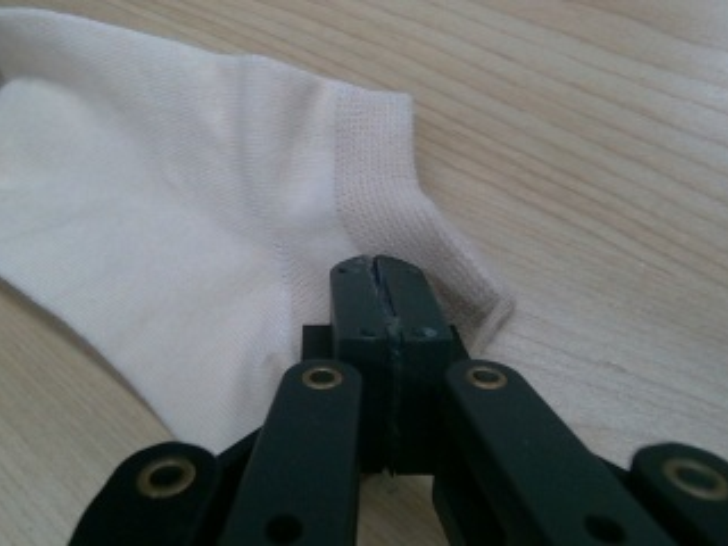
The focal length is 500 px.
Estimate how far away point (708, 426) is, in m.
0.094
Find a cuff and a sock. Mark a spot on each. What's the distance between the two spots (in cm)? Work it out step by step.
Cuff: pixel (422, 214), depth ≈ 9.5 cm
Sock: pixel (160, 205), depth ≈ 13.1 cm
Gap across the image ≈ 6.3 cm
Depth gap = 13.1 - 9.5 = 3.6 cm
Distance = √(gap across the image² + depth gap²) = √(6.3² + 3.6²) = 7.3 cm
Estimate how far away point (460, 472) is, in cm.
7.2
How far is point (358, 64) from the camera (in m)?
0.149
